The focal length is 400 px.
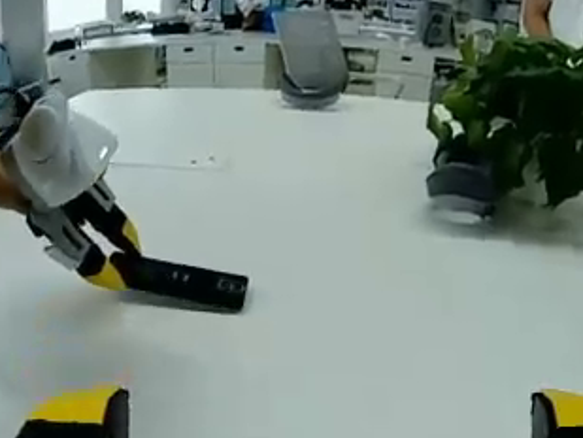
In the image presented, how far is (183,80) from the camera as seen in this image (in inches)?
104.83

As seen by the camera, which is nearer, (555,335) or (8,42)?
(555,335)

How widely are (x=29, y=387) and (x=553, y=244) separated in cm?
63.6

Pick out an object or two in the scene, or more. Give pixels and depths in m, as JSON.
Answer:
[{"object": "potted plant", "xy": [544, 131], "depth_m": 0.456}]

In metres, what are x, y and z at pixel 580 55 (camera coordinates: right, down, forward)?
(0.412, -0.241, 0.432)

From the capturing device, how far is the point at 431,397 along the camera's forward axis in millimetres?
283

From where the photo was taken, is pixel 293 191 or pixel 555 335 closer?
pixel 555 335

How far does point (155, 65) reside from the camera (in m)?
3.202

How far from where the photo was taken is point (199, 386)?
0.973 ft

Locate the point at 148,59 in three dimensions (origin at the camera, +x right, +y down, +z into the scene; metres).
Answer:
(-1.282, -1.382, 3.151)

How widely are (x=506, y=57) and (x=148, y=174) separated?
1.923 ft

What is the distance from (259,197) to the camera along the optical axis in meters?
0.571

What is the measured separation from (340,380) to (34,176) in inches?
11.11

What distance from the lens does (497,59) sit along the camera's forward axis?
0.480 m

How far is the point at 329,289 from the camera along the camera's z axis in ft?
1.316

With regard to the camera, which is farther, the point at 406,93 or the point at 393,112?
the point at 406,93

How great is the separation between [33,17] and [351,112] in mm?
4171

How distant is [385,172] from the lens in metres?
0.656
